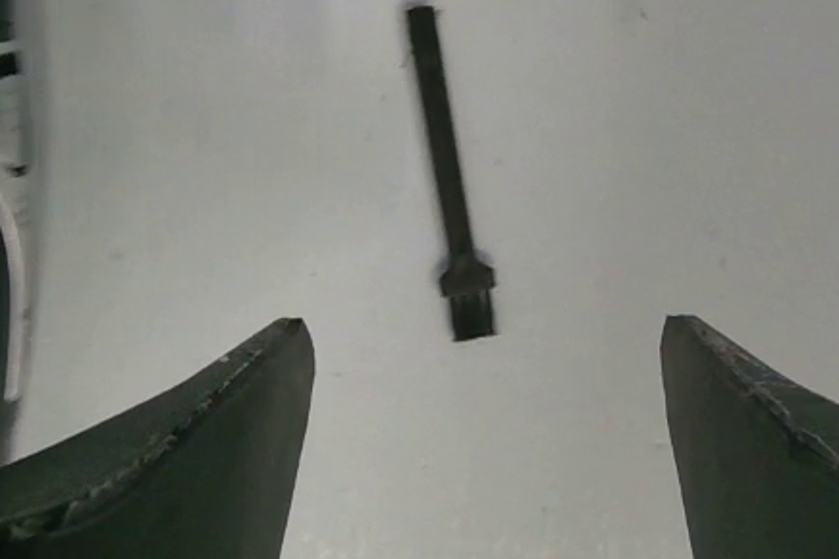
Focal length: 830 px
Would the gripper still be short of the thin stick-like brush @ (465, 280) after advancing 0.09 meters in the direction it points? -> no
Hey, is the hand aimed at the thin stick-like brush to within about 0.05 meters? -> yes
